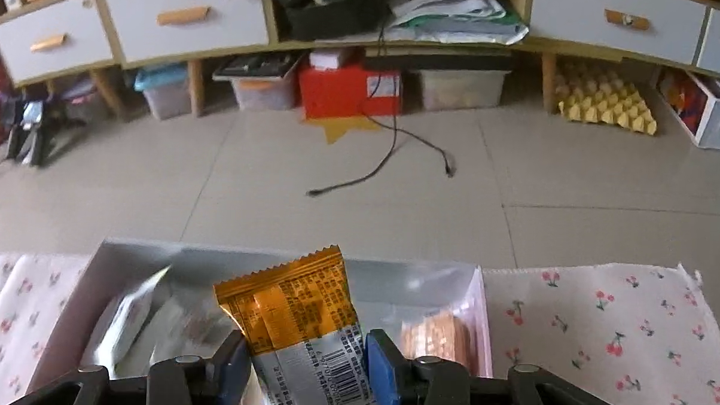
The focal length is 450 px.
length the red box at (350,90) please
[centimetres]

22 cm

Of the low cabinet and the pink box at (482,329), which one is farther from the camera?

the low cabinet

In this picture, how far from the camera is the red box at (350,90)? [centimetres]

94 cm

